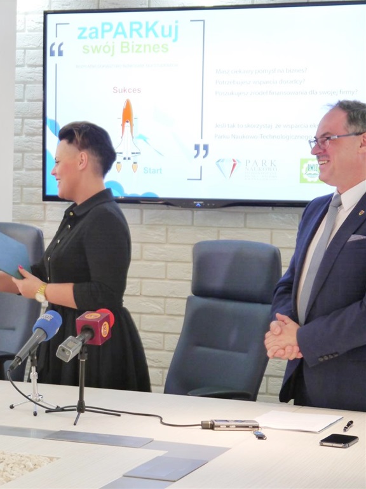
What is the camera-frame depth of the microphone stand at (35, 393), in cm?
445.4
